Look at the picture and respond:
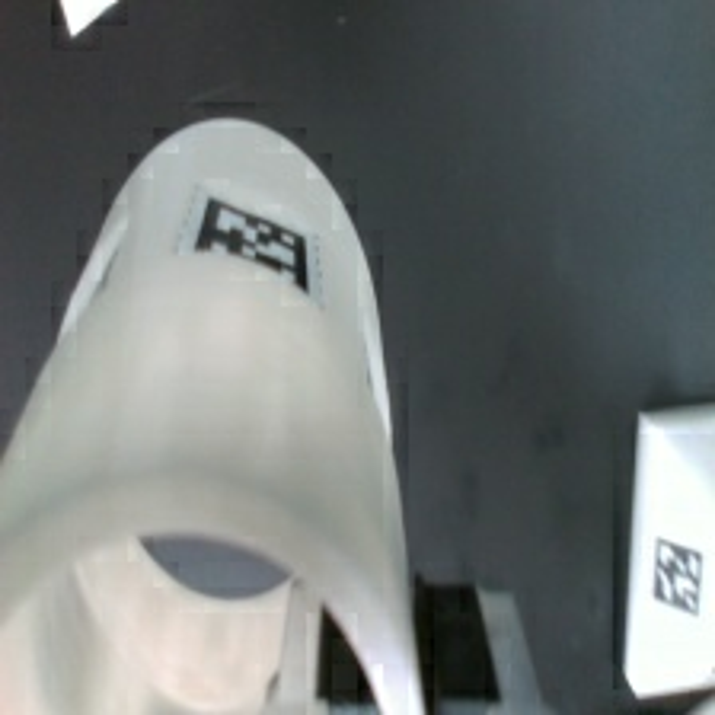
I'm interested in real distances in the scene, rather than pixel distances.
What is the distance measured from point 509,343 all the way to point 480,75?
2.88 inches

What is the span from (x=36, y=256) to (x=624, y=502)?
294 mm

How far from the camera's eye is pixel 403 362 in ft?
0.808

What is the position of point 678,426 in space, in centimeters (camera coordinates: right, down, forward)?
(15.5, 2.0, 24.8)

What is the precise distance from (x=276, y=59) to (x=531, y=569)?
191mm

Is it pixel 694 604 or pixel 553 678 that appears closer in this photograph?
pixel 694 604

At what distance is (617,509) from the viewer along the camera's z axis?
0.263m

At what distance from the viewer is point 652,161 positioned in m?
0.239

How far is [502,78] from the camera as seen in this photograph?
0.230 metres

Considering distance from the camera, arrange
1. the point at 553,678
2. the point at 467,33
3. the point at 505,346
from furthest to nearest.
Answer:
the point at 553,678 > the point at 505,346 > the point at 467,33

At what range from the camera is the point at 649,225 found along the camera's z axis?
243 millimetres

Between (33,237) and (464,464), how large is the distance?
21.2 centimetres

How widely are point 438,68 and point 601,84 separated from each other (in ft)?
0.247

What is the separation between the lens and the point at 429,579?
0.862ft

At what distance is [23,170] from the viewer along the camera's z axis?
0.225 m

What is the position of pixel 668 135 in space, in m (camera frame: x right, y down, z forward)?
(0.144, -0.057, 0.237)

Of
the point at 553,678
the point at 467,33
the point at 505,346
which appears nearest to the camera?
the point at 467,33

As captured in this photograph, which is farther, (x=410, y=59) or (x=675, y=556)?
(x=675, y=556)

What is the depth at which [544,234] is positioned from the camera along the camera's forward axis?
24.1 centimetres

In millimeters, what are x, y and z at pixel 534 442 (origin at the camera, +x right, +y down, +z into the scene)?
(87, 26, 256)

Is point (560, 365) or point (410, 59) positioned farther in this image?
point (560, 365)

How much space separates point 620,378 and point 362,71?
0.154m

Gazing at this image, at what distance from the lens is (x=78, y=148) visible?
0.738ft
